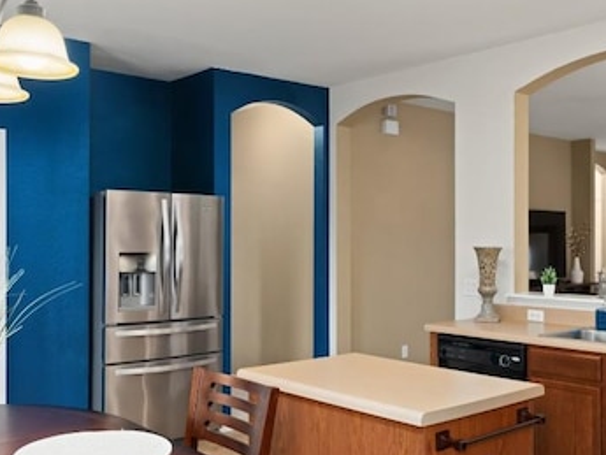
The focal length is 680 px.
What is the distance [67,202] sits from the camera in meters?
4.15

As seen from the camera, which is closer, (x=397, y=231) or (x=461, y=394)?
(x=461, y=394)

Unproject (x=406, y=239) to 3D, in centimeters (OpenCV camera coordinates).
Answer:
(99, 12, 649)

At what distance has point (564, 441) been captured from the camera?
10.8ft

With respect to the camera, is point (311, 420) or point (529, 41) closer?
point (311, 420)

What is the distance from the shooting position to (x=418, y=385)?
211 cm

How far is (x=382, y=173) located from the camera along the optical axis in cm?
624

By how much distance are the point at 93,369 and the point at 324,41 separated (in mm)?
2471

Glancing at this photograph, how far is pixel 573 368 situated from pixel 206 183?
9.16 feet

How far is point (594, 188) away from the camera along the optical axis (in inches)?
344

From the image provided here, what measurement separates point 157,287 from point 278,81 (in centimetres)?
187

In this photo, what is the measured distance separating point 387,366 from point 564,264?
681cm

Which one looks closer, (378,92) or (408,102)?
(378,92)

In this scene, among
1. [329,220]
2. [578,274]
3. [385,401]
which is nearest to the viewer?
[385,401]

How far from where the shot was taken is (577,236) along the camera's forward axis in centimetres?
879

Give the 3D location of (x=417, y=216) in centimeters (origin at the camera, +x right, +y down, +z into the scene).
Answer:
(111, -10, 661)

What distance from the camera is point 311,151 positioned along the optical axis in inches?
233

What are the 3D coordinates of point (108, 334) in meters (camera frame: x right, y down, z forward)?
(-1.18, 0.65, 4.15)

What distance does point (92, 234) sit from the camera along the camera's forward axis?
4306 mm

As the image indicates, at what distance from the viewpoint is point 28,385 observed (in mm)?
3996

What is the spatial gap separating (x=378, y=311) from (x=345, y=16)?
318 centimetres

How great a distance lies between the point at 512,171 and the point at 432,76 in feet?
3.12

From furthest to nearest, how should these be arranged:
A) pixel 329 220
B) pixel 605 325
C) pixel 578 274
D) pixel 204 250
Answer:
pixel 578 274 > pixel 329 220 > pixel 204 250 > pixel 605 325
